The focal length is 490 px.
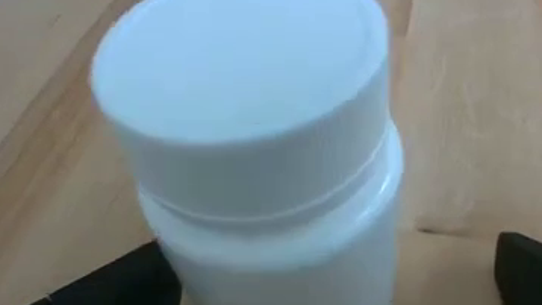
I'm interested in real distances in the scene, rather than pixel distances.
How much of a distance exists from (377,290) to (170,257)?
0.117 feet

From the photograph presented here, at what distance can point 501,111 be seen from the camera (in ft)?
0.456

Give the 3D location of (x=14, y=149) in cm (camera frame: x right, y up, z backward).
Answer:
(-8.0, 0.1, -16.1)

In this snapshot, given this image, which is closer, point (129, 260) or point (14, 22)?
point (129, 260)

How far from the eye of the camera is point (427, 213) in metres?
0.120

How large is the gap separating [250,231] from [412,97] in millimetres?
104

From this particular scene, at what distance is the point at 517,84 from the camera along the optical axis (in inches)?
5.71

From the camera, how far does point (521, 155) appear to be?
0.127 m

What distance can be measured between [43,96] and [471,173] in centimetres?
14.3

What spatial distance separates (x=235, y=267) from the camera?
0.203ft

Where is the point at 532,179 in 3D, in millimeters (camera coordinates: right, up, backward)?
(67, -7, -121)

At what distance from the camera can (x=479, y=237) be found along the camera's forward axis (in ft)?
0.370

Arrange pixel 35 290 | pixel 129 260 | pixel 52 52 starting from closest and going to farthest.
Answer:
pixel 129 260 → pixel 35 290 → pixel 52 52

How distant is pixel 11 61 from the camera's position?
7.74 inches

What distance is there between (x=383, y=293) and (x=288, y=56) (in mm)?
52

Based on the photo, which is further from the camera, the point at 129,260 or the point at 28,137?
the point at 28,137

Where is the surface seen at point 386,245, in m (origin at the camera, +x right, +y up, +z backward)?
(0.018, -0.014, -0.074)

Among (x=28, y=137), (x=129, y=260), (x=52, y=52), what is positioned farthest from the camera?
(x=52, y=52)

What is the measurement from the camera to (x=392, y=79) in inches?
6.12

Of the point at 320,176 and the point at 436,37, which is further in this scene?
the point at 436,37

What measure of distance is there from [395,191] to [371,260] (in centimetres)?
1.2

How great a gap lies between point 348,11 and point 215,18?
0.053 feet

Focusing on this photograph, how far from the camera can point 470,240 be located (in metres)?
0.112
